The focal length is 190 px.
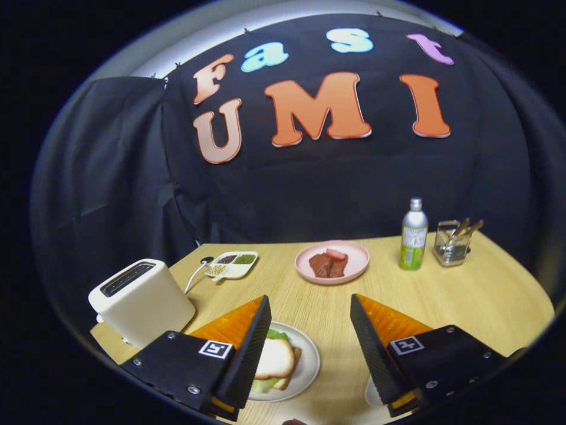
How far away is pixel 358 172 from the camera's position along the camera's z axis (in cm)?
63.7

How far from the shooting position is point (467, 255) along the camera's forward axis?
35.2 centimetres

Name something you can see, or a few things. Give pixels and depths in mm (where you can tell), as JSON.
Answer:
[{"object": "white plate", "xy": [306, 369]}, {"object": "white toaster", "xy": [141, 301]}, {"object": "black spoon", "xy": [194, 275], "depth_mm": 560}, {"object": "sandwich", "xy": [275, 361]}, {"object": "small divided tray", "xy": [233, 265], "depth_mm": 589}, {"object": "bottle", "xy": [414, 242], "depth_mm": 361}]

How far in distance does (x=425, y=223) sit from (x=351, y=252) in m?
0.260

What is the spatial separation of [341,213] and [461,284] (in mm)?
517

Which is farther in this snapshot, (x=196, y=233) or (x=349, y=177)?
(x=196, y=233)

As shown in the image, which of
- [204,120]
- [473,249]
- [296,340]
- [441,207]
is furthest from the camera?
[204,120]

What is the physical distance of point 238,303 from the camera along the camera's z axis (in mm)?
420

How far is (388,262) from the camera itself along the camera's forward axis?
0.465 metres

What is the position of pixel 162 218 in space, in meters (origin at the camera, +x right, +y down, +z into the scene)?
(-0.721, 0.029, 0.991)

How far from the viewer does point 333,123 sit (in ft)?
2.013

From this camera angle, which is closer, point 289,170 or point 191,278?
point 191,278

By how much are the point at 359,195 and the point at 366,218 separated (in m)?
0.104

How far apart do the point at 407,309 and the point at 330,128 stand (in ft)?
2.204

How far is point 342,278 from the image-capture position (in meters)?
0.411

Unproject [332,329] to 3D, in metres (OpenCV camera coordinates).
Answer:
(0.085, 0.248, 0.289)

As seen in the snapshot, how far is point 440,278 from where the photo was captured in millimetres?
322

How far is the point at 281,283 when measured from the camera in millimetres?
480
